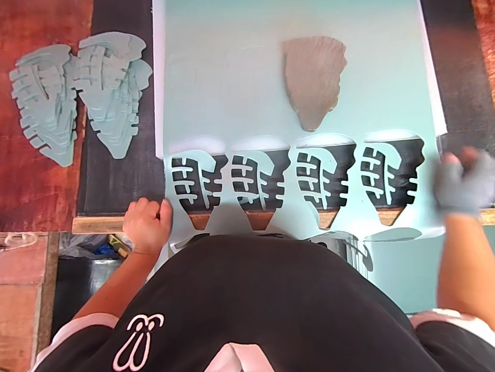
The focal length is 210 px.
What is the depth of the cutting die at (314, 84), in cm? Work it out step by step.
Edges: (313, 36), (313, 132)
Real size: about 19.1 cm
Apparent size = 132 - 36 = 96 px
Depth = focal length * real size / apparent size = 210 * 19.1 / 96 = 41.8 cm
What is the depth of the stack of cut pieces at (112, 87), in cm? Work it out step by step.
Edges: (134, 35), (112, 156)
Real size: about 27.1 cm
Apparent size = sqrt((134 - 112)^2 + (156 - 35)^2) = 123 px
Depth = focal length * real size / apparent size = 210 * 27.1 / 123 = 46.3 cm
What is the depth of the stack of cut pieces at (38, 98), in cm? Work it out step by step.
Edges: (55, 44), (63, 167)
Real size: about 27.2 cm
Apparent size = sqrt((63 - 55)^2 + (167 - 44)^2) = 123 px
Depth = focal length * real size / apparent size = 210 * 27.2 / 123 = 46.4 cm
